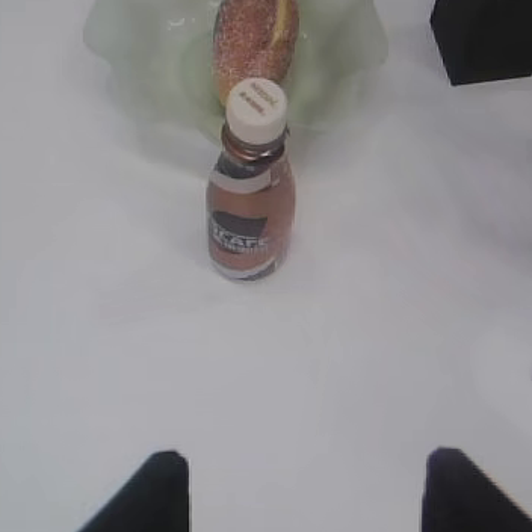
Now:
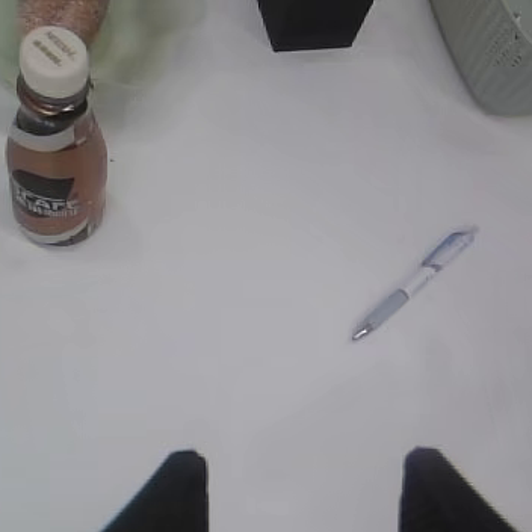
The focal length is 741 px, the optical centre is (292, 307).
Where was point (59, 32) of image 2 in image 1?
[262, 83]
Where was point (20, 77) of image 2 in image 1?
[225, 126]
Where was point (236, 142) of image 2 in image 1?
[414, 177]
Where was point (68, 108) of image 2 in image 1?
[267, 153]
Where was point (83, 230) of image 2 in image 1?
[271, 265]
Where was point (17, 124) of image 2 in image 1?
[219, 169]
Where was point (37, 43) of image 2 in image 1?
[242, 94]
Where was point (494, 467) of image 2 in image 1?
out of view
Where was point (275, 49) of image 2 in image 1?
[453, 82]
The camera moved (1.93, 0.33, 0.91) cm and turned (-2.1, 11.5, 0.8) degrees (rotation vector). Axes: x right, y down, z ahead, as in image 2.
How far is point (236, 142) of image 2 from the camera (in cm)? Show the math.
Same point in image 1: (414, 177)
Lens distortion: small
With the camera's turn undone = (414, 177) rotated by (2.1, -11.5, -0.8) degrees = (262, 150)
Shift in x = 262 - 236 = 26 px
Pixels from centre = 262 - 292 = -30 px
Depth = (focal length * move right - pixels from centre * move ahead) / shift = (741 * 1.93 - (-30) * 0.91) / 26 = (1430.13 - (-27.3)) / 26 = 1457.43 / 26 = 56.1 cm
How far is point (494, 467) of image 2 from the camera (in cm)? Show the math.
Same point in image 1: out of view, so can't triangulate
Depth ~ 52.8 cm
